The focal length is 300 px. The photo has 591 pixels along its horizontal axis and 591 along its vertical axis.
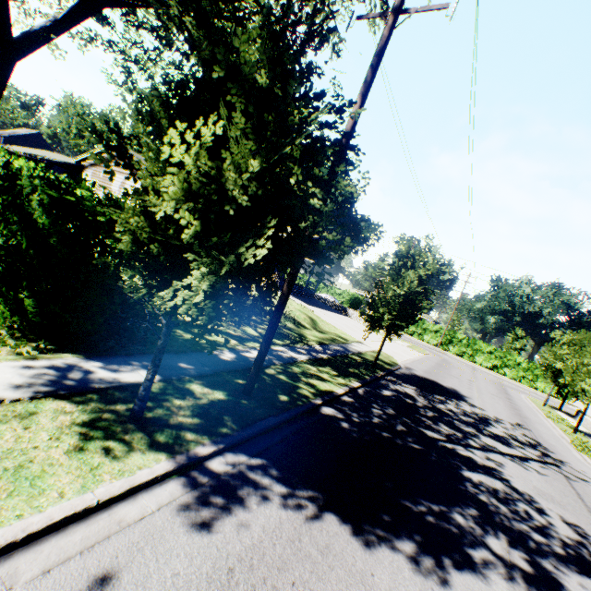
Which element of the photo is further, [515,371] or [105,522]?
[515,371]

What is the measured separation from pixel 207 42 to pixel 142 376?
5.65 meters

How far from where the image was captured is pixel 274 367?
9344mm

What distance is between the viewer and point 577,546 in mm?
6160

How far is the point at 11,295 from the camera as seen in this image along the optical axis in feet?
17.1

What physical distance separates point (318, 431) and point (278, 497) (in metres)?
2.47

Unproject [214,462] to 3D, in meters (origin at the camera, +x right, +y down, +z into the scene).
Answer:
(-1.26, 2.59, 4.59)

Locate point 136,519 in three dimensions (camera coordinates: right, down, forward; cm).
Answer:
(-178, 250, 329)

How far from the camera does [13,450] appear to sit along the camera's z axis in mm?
3404

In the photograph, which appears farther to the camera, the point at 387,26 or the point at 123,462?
the point at 387,26

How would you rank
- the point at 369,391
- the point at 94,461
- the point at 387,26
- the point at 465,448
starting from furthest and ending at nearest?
the point at 369,391
the point at 465,448
the point at 387,26
the point at 94,461

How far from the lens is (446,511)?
5.62m

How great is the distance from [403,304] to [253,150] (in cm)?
1213

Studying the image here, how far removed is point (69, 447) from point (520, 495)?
9.81 m

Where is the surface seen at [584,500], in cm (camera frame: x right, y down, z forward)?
(846, 602, 866)

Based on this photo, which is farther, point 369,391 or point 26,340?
point 369,391

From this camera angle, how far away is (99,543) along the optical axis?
115 inches

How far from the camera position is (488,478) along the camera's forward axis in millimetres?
7684

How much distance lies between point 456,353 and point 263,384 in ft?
145

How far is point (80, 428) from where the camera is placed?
407cm

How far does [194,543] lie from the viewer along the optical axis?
10.8 ft

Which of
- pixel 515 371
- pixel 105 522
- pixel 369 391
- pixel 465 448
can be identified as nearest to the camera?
pixel 105 522

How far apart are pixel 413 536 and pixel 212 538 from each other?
126 inches
